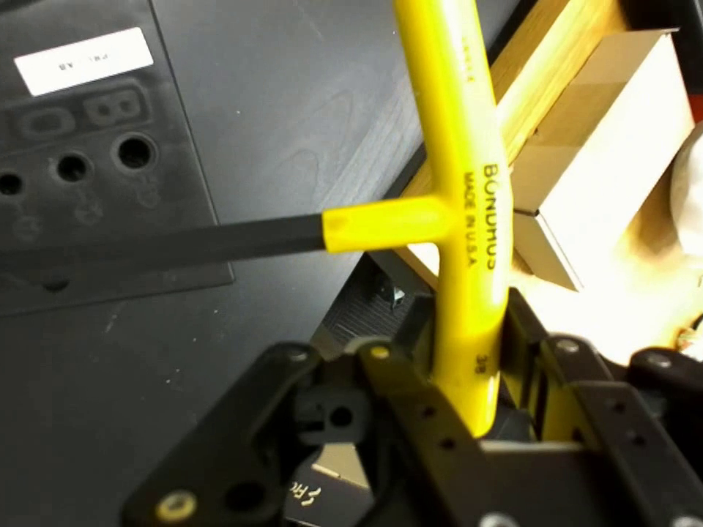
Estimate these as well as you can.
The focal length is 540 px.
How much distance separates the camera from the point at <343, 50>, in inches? 11.4
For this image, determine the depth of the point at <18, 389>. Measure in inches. 9.7
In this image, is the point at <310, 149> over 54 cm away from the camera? No.
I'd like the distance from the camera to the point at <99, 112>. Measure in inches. 7.9
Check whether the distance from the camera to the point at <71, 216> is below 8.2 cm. No.
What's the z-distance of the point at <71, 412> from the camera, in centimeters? 26.3
